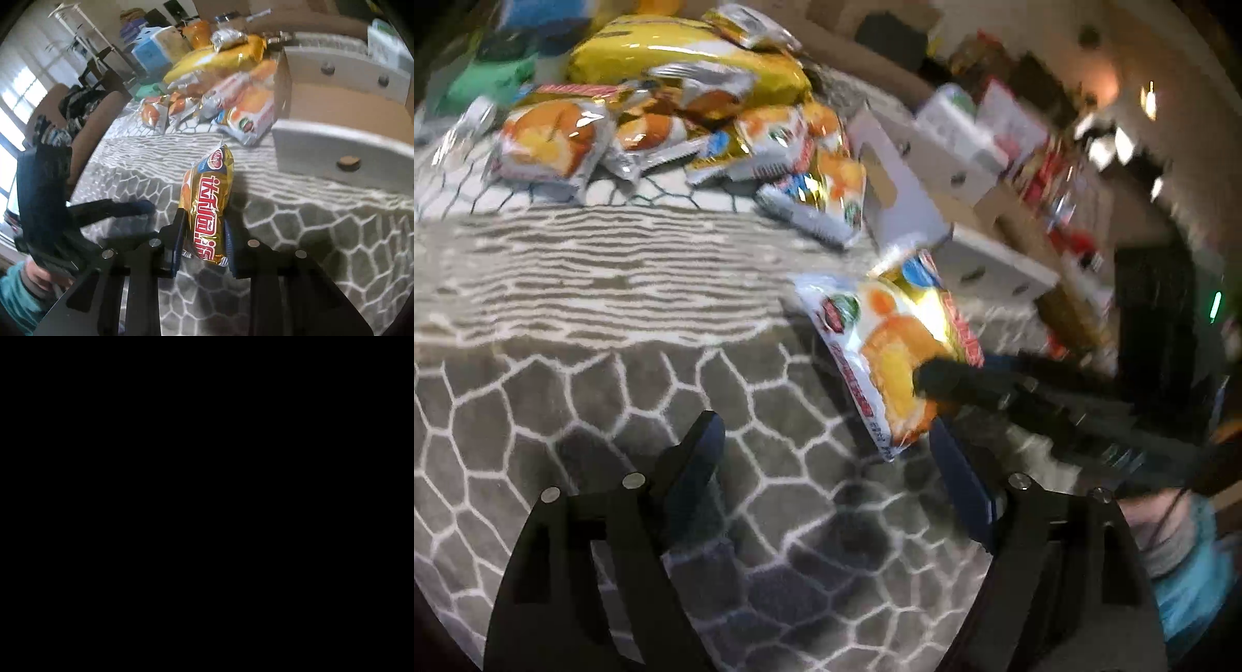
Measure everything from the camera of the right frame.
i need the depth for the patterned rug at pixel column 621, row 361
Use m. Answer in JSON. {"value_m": 0.116}
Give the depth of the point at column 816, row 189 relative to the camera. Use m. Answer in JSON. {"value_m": 0.187}
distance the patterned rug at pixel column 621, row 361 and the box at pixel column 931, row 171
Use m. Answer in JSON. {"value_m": 0.382}
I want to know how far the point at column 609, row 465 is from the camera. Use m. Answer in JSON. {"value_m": 0.096}
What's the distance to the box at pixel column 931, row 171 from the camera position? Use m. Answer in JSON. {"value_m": 0.345}
